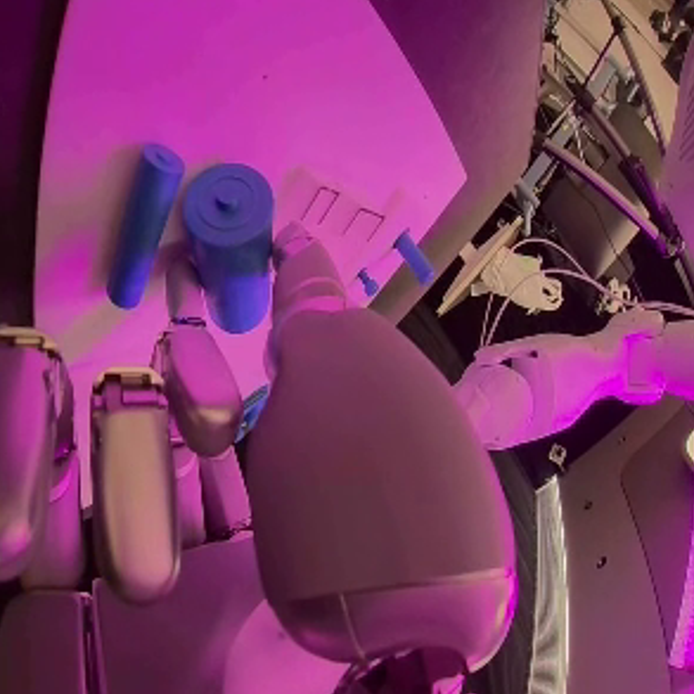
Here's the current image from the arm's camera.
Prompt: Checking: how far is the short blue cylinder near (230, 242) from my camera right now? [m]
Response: 0.103 meters.

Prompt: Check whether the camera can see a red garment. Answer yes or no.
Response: No.

